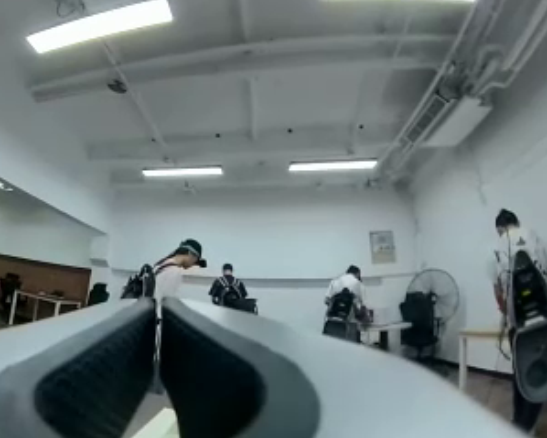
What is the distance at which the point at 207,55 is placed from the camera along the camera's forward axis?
2.493m

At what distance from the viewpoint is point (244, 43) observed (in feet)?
8.266

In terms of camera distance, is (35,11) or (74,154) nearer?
(35,11)

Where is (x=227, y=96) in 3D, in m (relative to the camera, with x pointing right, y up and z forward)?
(-0.498, 1.515, 3.237)

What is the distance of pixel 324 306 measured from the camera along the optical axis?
15.589 ft

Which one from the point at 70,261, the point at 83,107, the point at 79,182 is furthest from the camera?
the point at 70,261

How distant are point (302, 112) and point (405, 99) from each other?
53.98 inches

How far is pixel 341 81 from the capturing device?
10.519 ft

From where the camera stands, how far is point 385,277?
4.851 m

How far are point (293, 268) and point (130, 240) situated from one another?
9.752 feet

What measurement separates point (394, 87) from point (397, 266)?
2.840 meters

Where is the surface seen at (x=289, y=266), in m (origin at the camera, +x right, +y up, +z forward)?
(0.279, -0.780, 4.850)

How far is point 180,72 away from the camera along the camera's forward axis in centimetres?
261.4

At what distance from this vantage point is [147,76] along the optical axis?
2.586 metres

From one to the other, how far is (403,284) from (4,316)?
742.1cm

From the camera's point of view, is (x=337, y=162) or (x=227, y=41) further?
(x=337, y=162)

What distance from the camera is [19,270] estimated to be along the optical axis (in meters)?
4.299

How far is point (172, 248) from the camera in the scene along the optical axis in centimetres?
481.7

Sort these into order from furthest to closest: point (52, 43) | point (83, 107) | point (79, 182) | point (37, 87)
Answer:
point (79, 182)
point (83, 107)
point (37, 87)
point (52, 43)

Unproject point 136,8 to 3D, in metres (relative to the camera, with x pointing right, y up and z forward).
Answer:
(-0.767, 1.335, 1.278)

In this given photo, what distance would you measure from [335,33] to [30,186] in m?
4.091

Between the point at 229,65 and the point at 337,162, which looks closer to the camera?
the point at 229,65

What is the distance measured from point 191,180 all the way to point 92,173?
71.18 inches
